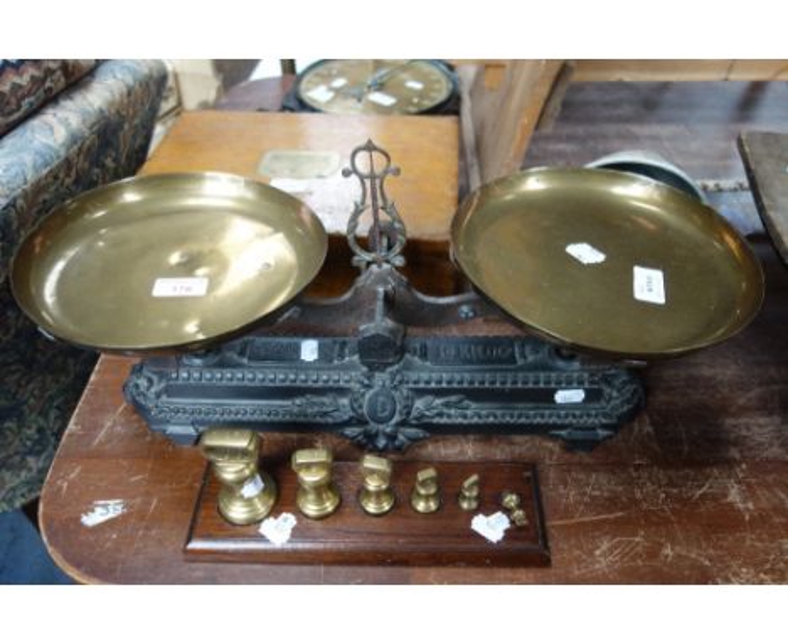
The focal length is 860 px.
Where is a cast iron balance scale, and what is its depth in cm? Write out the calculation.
Location: (386, 334)
Edge pixels: (17, 299), (755, 304)
Apparent size = √((755 - 17)² + (304 - 299)²) = 738 px
Physical size ≈ 63.0 cm
Depth = focal length · physical size / apparent size = 860 · 63.0 / 738 = 73.4 cm
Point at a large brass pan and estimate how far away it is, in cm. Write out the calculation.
Location: (606, 260)
Edge pixels: (455, 223), (761, 297)
Apparent size = √((761 - 455)² + (297 - 223)²) = 315 px
Physical size ≈ 26.6 cm
Depth = focal length · physical size / apparent size = 860 · 26.6 / 315 = 72.6 cm
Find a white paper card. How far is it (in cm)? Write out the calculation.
Location: (181, 287)
Edge pixels: (154, 287), (207, 285)
Apparent size = √((207 - 154)² + (287 - 285)²) = 53 px
Physical size ≈ 4.5 cm
Depth = focal length · physical size / apparent size = 860 · 4.5 / 53 = 73.0 cm
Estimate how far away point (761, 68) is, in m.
0.96
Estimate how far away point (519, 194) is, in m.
0.78
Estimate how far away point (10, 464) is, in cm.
94.4
